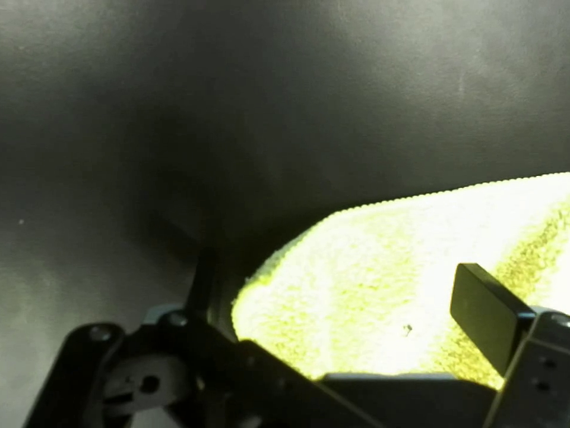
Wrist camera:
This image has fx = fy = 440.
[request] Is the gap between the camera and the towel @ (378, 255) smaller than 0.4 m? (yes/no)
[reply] yes
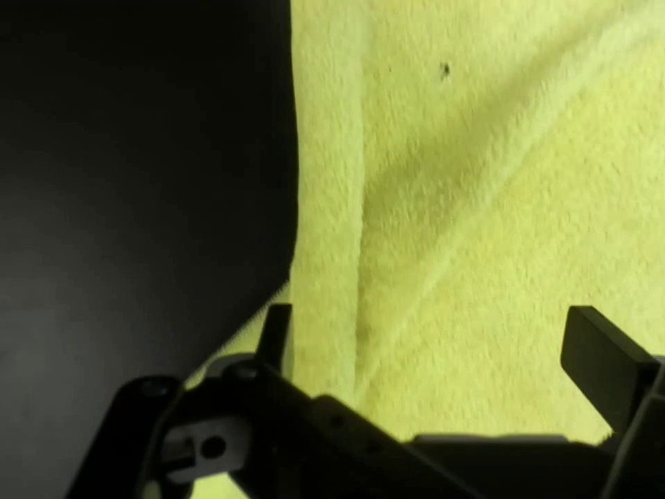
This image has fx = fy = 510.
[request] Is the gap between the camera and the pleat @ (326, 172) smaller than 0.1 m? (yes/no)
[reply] no
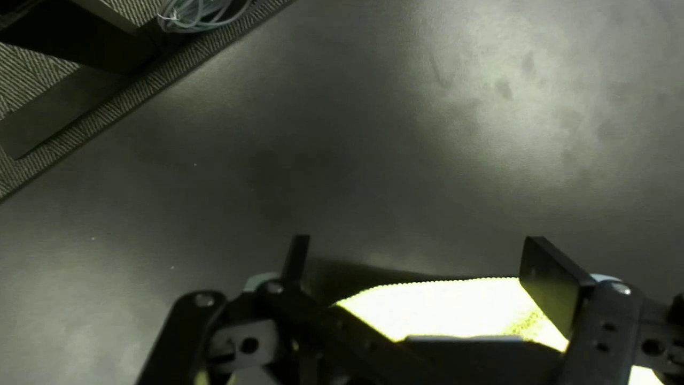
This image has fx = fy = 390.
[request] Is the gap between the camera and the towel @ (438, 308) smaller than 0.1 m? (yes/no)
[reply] no
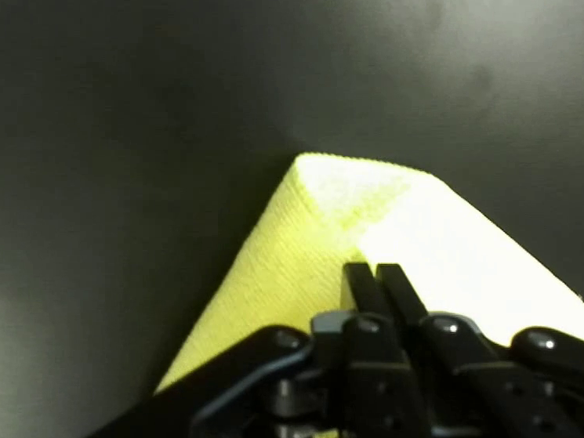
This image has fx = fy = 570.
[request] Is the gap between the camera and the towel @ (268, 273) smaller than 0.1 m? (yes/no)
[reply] no
